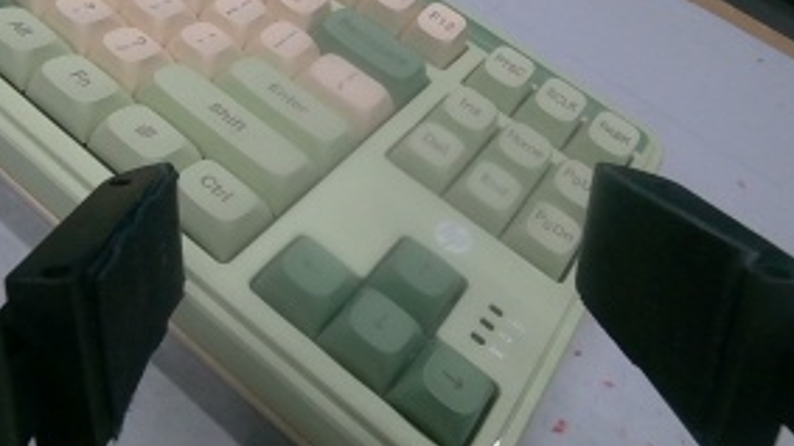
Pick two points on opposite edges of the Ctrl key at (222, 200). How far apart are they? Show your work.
Real span ~ 1.7 cm
Edge pixels: (193, 236), (240, 180)
Span in pixels = sqrt((240 - 193)**2 + (236 - 180)**2) = 73 px
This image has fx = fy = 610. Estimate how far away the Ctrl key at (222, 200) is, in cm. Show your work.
Depth = focal length * real span / span in pixels = 610 * 1.7 / 73 = 14.2 cm
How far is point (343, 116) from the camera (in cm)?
17.4
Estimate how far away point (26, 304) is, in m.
0.066
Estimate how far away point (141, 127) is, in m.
0.148
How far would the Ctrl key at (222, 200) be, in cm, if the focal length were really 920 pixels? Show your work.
Depth = focal length * real span / span in pixels = 920 * 1.7 / 73 = 21.4 cm
